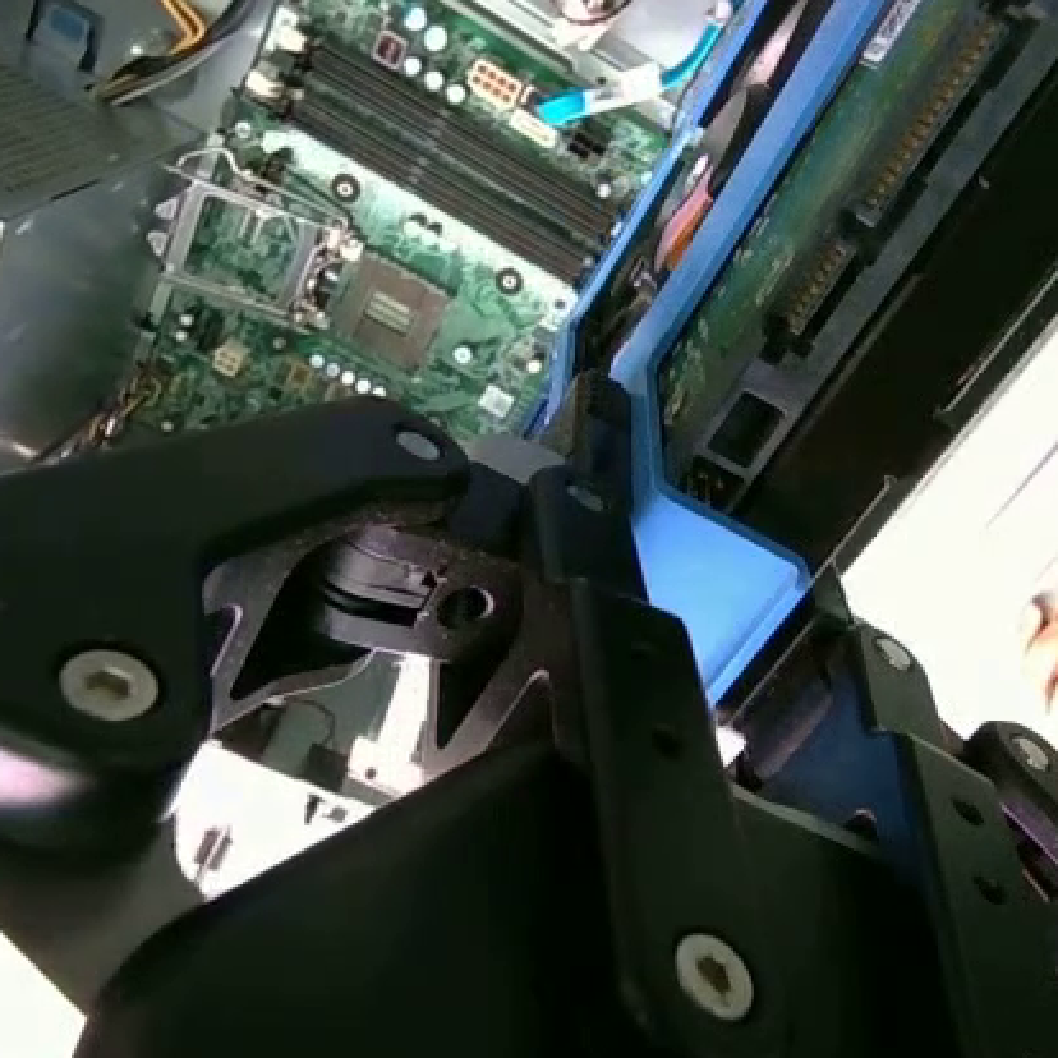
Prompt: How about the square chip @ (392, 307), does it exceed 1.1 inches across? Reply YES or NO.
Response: YES

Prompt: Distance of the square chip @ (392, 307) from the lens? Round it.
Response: 17 inches

